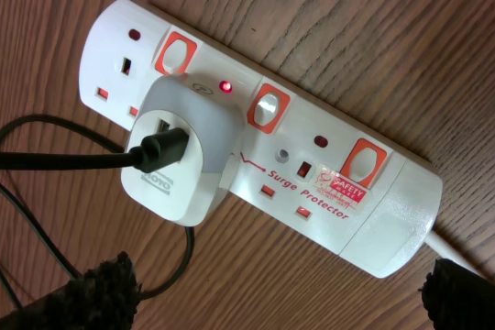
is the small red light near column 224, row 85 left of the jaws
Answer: yes
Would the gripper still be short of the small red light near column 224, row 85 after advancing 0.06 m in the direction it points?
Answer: yes
